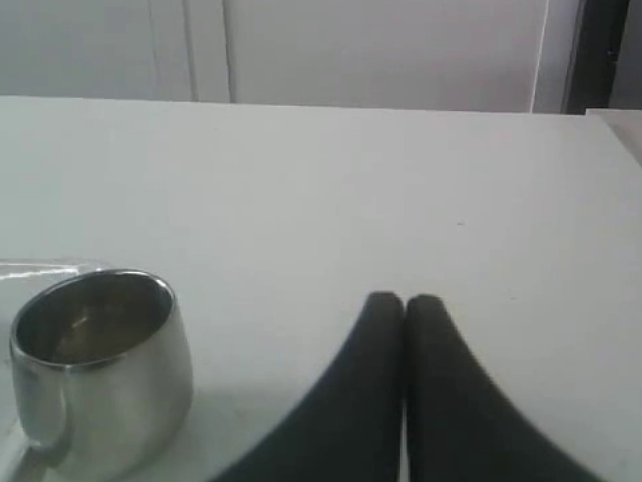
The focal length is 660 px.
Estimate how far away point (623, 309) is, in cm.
46.2
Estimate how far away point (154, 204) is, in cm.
55.1
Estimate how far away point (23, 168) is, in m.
0.597
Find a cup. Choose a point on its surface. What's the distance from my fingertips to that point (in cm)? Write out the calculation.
Where the fingertips would meet: at (399, 339), depth: about 12.0 cm
Cup: at (103, 370), depth: about 28.5 cm
Ahead = object depth - fingertip depth = 28.5 - 12.0 = 16.5 cm
Right of the fingertips: about -12.7 cm
Down from the fingertips: about 5.6 cm
Straight-line distance = sqrt(ahead^2 + right^2 + down^2) = sqrt(16.5^2 + (-12.7)^2 + 5.6^2) = 21.6 cm
